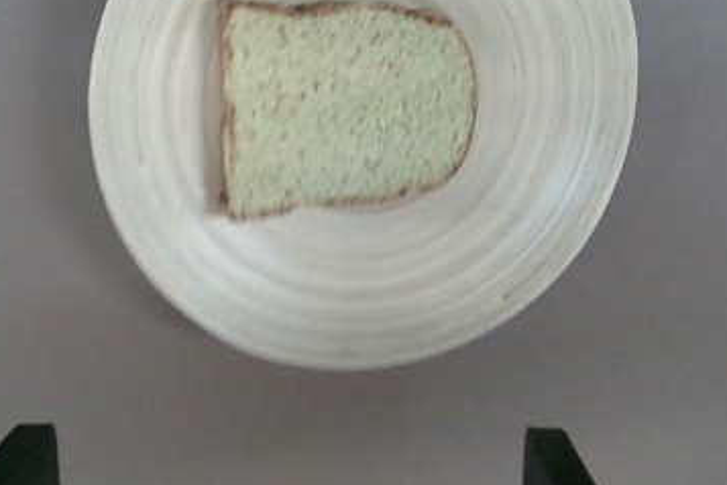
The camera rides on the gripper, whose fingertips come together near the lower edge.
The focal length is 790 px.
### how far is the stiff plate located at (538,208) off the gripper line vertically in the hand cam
1.5 centimetres up

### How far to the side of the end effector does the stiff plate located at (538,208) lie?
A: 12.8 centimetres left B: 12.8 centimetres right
B

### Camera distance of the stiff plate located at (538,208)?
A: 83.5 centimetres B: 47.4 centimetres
B

